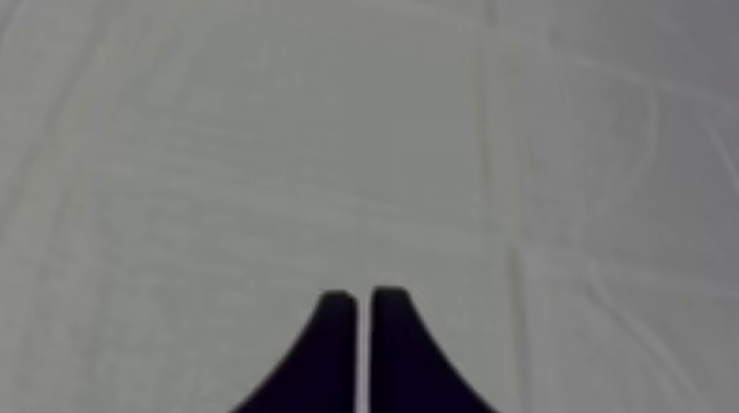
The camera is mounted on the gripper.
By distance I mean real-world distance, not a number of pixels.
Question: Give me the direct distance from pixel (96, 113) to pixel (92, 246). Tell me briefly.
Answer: Around 8.3 cm, point to point.

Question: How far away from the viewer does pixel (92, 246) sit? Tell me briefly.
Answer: Somewhere near 30.2 cm.

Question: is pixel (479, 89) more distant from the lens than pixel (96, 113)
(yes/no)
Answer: Yes.

